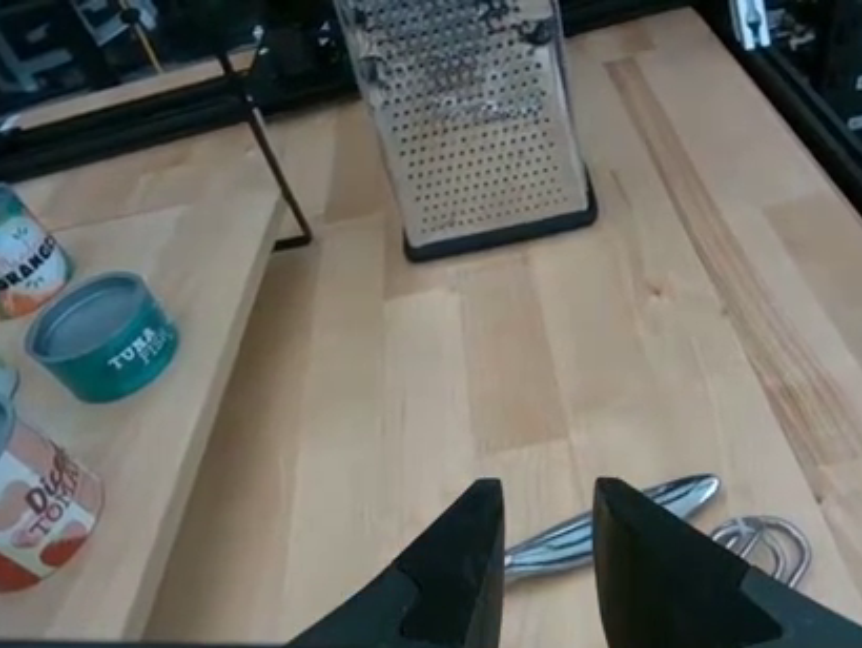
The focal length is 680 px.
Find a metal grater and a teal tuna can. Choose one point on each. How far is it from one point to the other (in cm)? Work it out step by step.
Metal grater: pixel (459, 59), depth ≈ 35.9 cm
Teal tuna can: pixel (104, 339), depth ≈ 33.2 cm
Gap across the image ≈ 22.9 cm
Depth gap = 35.9 − 33.2 = 2.7 cm
Straight-line distance = √(gap across the image² + depth gap²) = √(22.9² + 2.7²) = 23.1 cm
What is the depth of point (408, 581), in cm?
7.0
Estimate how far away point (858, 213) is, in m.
0.396
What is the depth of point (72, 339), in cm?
35.0
